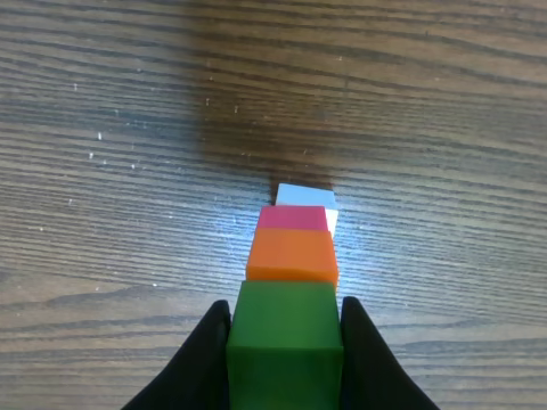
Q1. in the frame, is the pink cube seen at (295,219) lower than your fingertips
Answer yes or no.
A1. no

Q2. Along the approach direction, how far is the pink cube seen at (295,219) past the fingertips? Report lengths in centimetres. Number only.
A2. 4.4

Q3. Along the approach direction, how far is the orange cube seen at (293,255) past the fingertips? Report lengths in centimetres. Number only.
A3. 1.9

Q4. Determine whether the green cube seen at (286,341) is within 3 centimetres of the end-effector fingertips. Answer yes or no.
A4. yes

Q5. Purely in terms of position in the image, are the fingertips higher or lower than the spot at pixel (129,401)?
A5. higher

